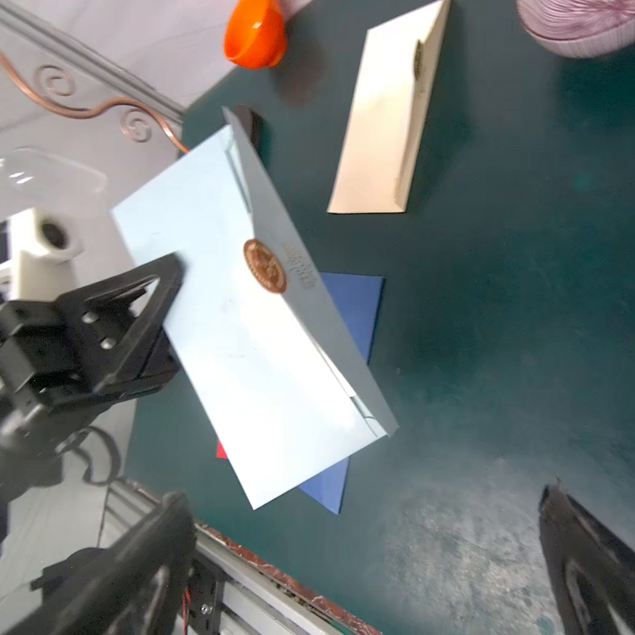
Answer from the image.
Along where the gripper points, the separation between its tips and the wax seal at 265,273 is 4.6 inches.
For alignment with the wax seal at 265,273, the direction of travel is left.
Aiming the end effector at the wax seal at 265,273 requires, in the camera image, a move up.
